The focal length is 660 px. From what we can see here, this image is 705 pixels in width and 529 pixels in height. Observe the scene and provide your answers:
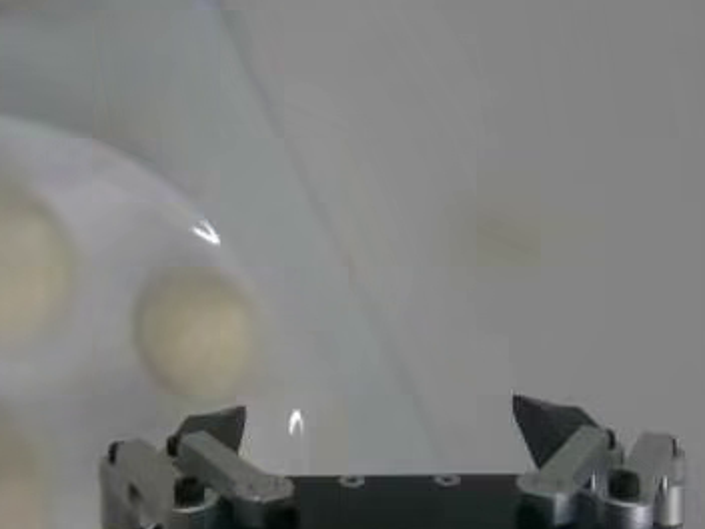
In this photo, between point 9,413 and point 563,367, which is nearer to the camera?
point 9,413

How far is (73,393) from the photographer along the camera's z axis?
1.180 feet

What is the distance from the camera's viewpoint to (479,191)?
600 millimetres

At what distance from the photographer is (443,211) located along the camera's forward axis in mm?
616

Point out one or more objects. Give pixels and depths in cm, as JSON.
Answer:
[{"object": "baozi", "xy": [199, 331], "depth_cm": 45.5}]

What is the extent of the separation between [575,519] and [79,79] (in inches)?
19.38

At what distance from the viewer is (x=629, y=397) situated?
576 mm

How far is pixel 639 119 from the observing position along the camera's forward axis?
0.540 m

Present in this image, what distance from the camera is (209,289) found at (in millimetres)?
476

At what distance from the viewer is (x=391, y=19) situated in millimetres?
606

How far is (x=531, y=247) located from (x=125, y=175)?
1.139 ft

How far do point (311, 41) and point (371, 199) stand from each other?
16.4cm

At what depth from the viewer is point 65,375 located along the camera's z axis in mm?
362

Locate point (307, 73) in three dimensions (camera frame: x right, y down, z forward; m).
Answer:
(-0.044, -0.187, 0.645)

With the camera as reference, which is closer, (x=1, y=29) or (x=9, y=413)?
(x=9, y=413)

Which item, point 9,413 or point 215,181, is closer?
point 9,413

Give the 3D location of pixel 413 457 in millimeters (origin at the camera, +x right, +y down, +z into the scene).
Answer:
(56, 177, 606)

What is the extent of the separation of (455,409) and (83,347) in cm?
37.7
